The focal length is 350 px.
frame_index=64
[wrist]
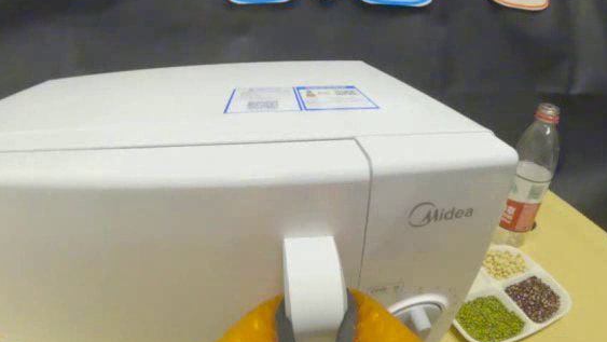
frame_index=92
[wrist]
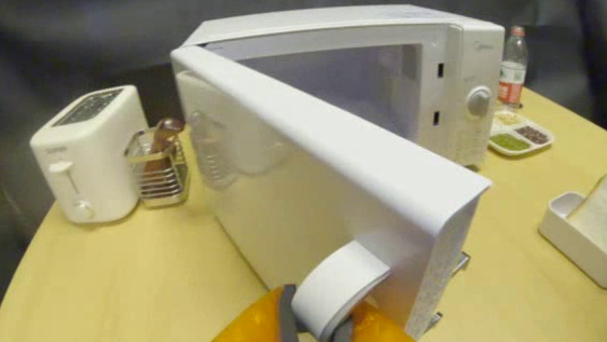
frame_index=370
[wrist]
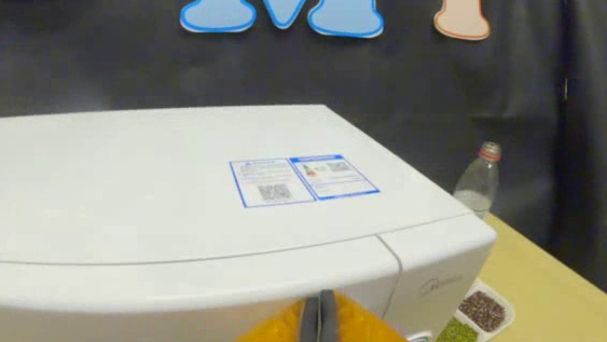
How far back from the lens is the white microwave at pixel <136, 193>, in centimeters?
19.6
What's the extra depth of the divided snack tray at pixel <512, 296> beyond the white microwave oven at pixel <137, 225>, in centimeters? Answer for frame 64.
19.6
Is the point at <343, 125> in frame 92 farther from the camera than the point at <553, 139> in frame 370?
no
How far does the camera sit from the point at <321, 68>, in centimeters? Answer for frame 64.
31.7
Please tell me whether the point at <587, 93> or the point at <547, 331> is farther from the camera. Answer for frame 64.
point at <587, 93>
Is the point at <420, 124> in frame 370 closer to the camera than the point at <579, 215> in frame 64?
no
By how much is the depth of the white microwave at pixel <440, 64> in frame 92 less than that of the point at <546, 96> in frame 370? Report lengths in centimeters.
31.3
